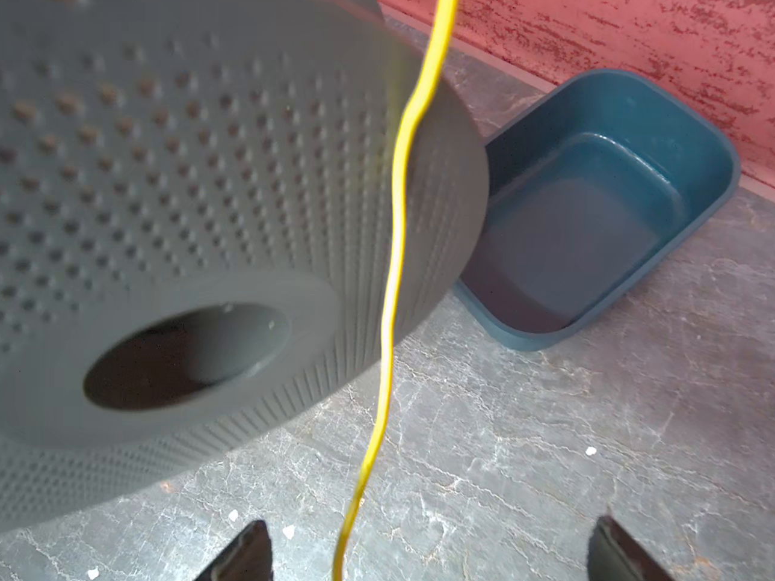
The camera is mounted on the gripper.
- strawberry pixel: No strawberry in view
